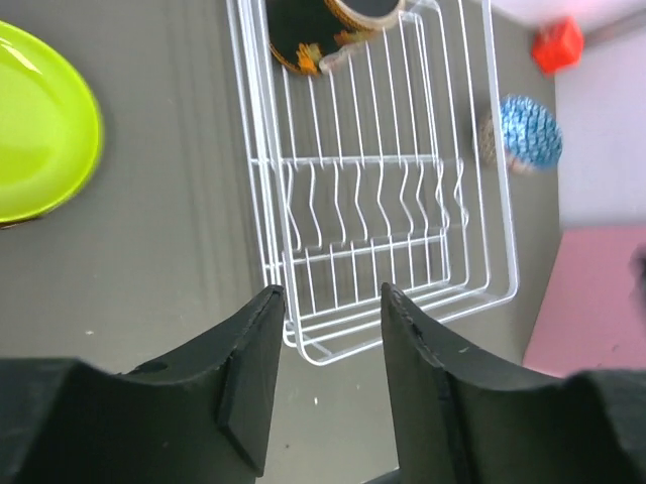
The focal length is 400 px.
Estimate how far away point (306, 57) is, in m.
0.397
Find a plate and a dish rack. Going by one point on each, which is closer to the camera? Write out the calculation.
Plate: at (50, 115), depth ≈ 31.2 cm
Dish rack: at (373, 194), depth ≈ 50.8 cm
Comparison: 31.2 < 50.8
Closer: plate
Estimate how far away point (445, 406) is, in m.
0.062
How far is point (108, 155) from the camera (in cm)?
34.7
